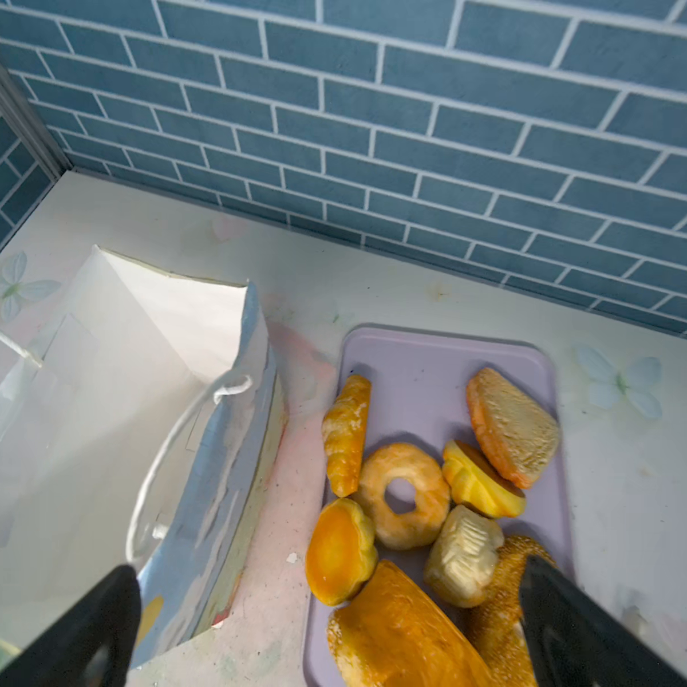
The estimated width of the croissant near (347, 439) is 5 cm.
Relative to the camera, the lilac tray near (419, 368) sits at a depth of 50 cm.
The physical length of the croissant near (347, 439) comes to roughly 13 cm.
